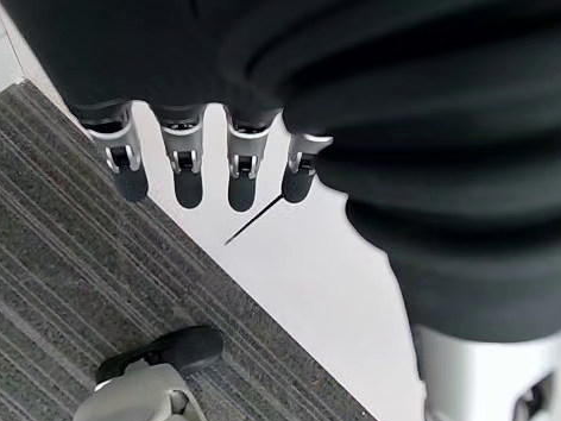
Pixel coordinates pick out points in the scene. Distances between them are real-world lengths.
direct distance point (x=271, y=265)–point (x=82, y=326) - 296 millimeters.
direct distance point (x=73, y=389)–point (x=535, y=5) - 616 millimeters.
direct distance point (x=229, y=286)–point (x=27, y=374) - 316 millimeters.
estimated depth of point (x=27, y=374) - 479 millimeters.
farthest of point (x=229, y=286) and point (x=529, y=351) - Point (x=229, y=286).
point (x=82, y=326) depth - 518 millimeters.
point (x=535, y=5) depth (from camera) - 47 millimeters.
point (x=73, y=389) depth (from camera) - 489 millimeters.
